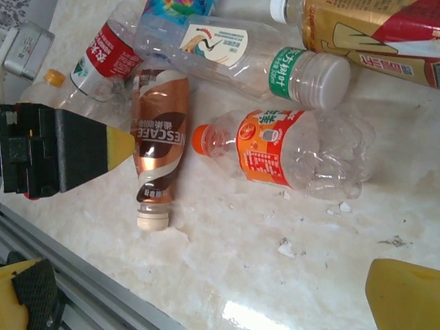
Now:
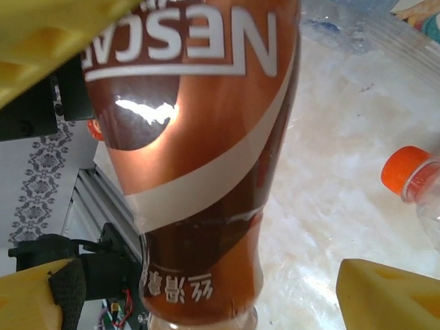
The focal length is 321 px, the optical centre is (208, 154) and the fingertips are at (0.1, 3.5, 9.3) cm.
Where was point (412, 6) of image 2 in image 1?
[187, 43]
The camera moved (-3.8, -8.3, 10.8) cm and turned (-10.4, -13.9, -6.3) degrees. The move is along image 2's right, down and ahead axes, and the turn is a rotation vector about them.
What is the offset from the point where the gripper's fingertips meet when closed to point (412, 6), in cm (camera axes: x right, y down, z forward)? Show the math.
In image 1: (187, 43)
Lens distortion: small
With the camera's turn undone = (187, 43) rotated by (10.4, 13.9, 6.3) degrees = (284, -28)
Disparity in x = 284 − 412 = -128 px
Pixels from centre = 284 − 208 = 76 px
Depth = (focal length × move right − pixels from centre × move ahead) ÷ disparity = (321 × (-3.8) − 76 × 10.8) ÷ (-128) = (-1219.8 − 820.8) ÷ (-128) = -2040.6 ÷ (-128) = 15.9 cm
Right of the camera ≈ 10.3 cm
Down from the camera ≈ -7.4 cm
Offset = (right, down, depth) − fingertips = (10.3, -7.4, 15.9) − (0.1, 3.5, 9.3) = (10.2, -10.9, 6.6) cm
Would the fingertips close on that exact spot? no
